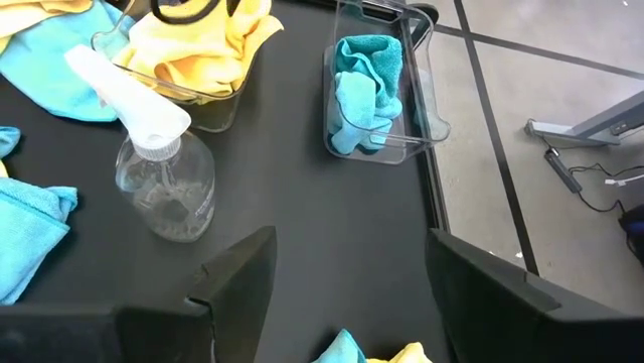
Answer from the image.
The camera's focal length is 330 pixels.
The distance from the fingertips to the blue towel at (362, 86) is 0.36 m.
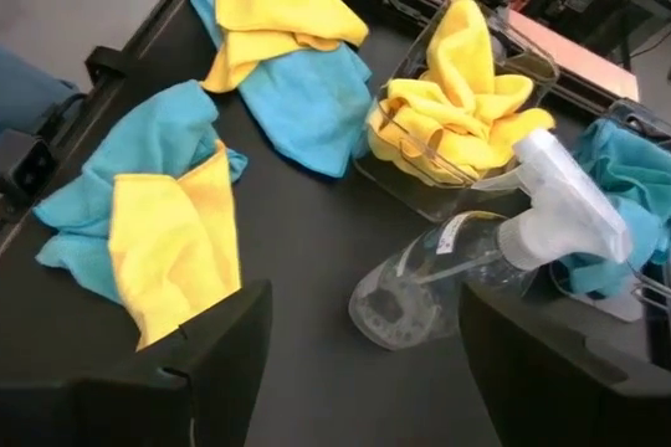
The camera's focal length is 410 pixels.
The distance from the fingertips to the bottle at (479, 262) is 0.17 m.
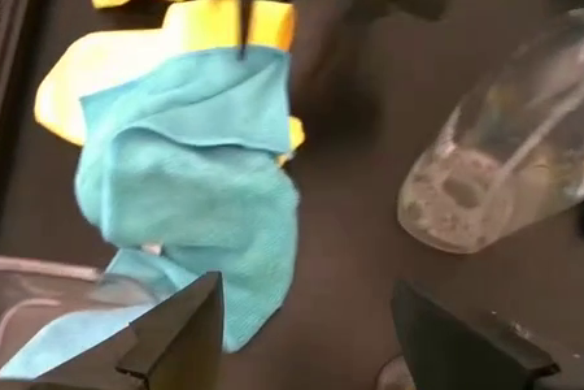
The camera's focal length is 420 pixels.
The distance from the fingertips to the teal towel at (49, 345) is 0.17 m.
